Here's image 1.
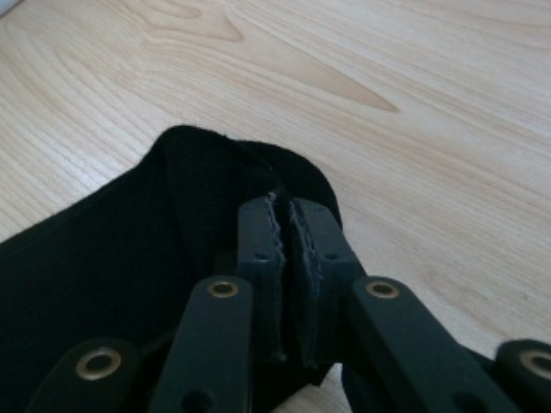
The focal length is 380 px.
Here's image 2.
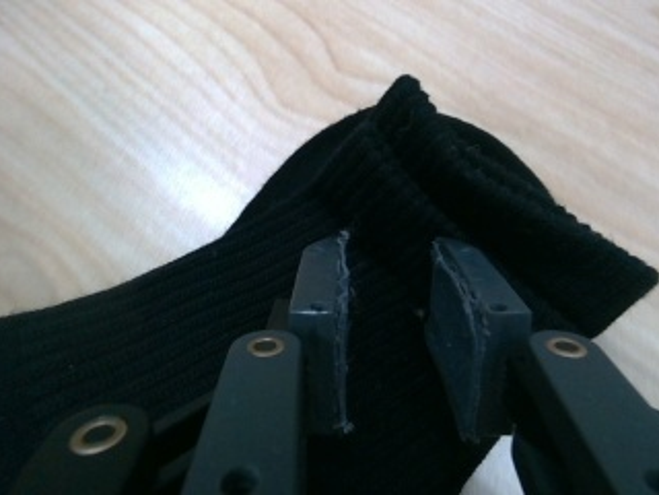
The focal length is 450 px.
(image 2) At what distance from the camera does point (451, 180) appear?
Estimated at 9.6 centimeters.

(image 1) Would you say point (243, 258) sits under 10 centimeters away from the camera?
yes

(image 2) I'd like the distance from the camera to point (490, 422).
Point (490, 422) sits about 7.2 centimeters away.

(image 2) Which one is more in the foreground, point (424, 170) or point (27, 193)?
Point (424, 170), I think.

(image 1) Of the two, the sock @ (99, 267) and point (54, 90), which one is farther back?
Point (54, 90) is more distant.

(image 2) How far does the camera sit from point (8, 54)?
Depth: 16.8 centimeters.

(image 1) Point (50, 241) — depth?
9.7 centimeters or so.

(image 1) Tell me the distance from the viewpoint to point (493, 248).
Somewhere near 12.3 centimeters.

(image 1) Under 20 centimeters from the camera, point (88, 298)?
yes

